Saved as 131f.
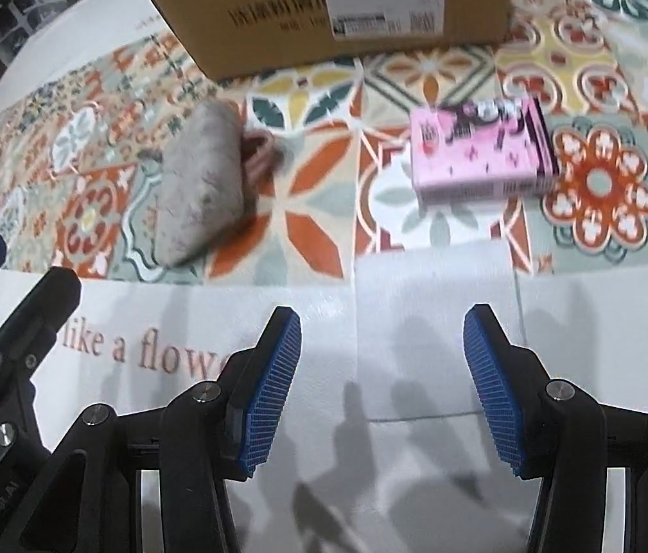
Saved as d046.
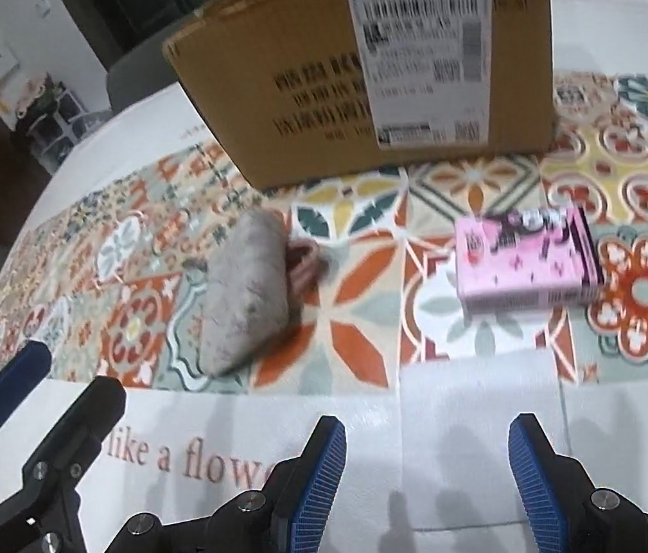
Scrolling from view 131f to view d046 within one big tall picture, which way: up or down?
up
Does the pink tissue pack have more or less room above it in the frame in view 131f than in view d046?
less
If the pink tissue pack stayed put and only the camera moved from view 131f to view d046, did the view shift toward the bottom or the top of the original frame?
the top
